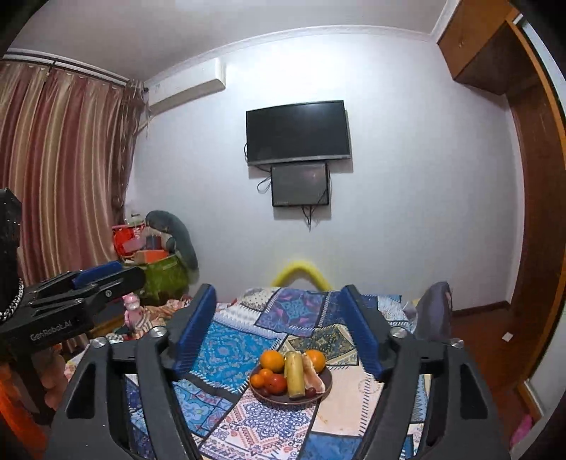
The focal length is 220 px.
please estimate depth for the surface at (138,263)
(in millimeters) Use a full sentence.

Along the camera's viewing axis, the surface at (138,263) is 1447 mm out.

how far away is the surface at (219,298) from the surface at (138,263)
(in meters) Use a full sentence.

A straight line from the surface at (138,263) to the surface at (219,298) would be 0.769 m long.

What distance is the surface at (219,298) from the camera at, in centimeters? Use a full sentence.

In this image, the depth of the surface at (219,298) is roughly 182.8 cm.

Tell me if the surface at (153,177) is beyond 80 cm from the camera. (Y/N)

Y

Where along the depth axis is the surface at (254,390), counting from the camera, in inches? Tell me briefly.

The depth of the surface at (254,390) is 15.4 in.

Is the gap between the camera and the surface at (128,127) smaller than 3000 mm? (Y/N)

Y

